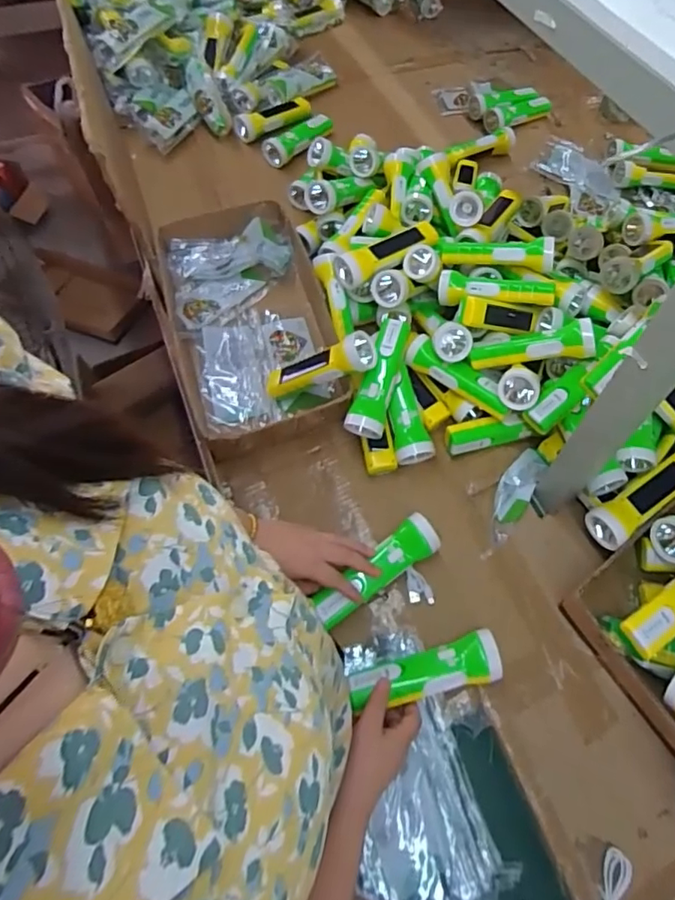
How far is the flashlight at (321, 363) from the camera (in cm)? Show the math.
Endpoints: (269, 395), (374, 344)
True size: about 16.6 cm
Size in pixels = sqrt((374 - 269)^2 + (395 - 344)^2) = 117 px
Focal length: about 550 px
Distance = focal length * true size / size in pixels = 550 * 16.6 / 117 = 78.0 cm
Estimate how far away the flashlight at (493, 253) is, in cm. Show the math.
Endpoints: (438, 254), (555, 254)
True size: about 18.0 cm
Size in pixels = 555 - 438 = 117 px
Distance = focal length * true size / size in pixels = 550 * 18.0 / 117 = 84.6 cm
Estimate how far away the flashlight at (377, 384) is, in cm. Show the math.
Endpoints: (399, 313), (360, 437)
True size: about 18.3 cm
Size in pixels = sqrt((399 - 360)^2 + (437 - 313)^2) = 130 px
Distance = focal length * true size / size in pixels = 550 * 18.3 / 130 = 77.4 cm
